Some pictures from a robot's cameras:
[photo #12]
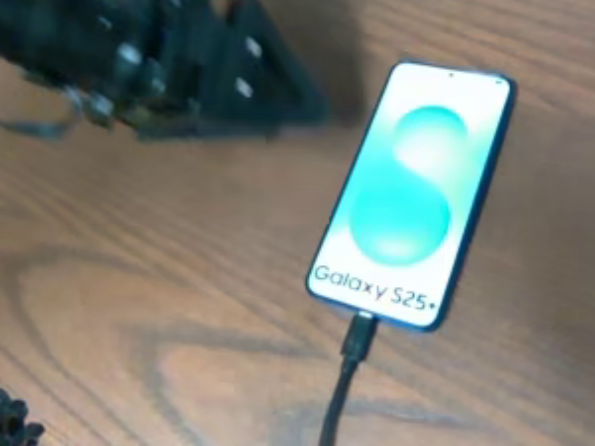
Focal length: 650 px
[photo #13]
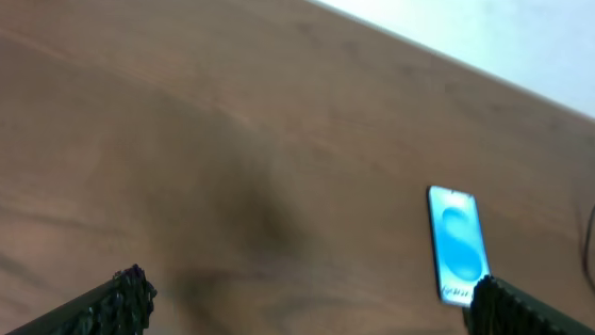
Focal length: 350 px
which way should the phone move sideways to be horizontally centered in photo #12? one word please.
left

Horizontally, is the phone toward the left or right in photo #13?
right

